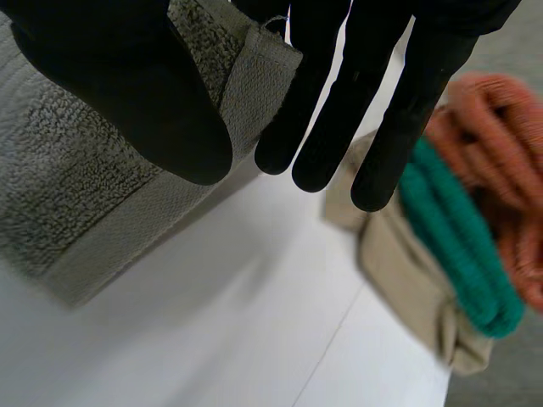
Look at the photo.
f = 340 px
Next: the surface at (57, 329) or the surface at (455, 343), which is closer to the camera?

The surface at (57, 329).

Which is nearest the camera out of the surface at (512, 95) and the surface at (35, 304)?

The surface at (35, 304).

Based on this photo, what's the distance between the surface at (512, 95) and the surface at (536, 270) (centimeters)?

13.0 cm.

Can you tell if the surface at (461, 198) is more than 50 cm away from the camera?

No.

Can you tell if the surface at (536, 270) is more than 20 cm away from the camera?

Yes.

